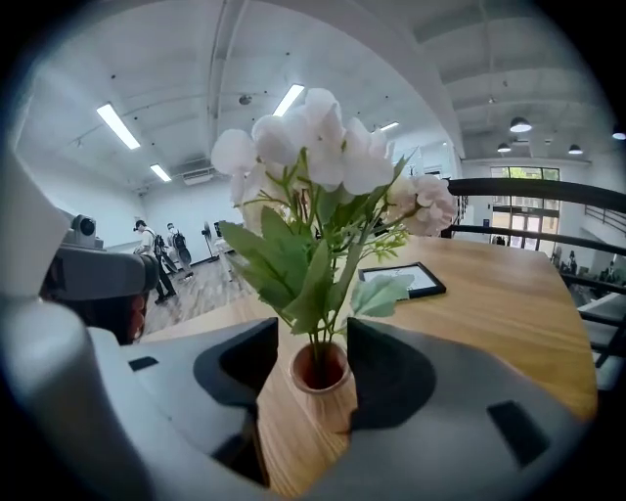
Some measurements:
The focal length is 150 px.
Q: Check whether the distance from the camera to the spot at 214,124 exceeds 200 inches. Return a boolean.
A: false
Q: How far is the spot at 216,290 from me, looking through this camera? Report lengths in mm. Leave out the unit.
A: 2275
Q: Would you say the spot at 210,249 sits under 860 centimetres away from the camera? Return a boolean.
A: true
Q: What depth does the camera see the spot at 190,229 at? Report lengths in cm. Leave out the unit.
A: 411.8
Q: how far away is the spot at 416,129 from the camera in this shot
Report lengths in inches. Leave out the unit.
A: 129.3
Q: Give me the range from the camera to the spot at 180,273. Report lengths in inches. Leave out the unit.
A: 130.2
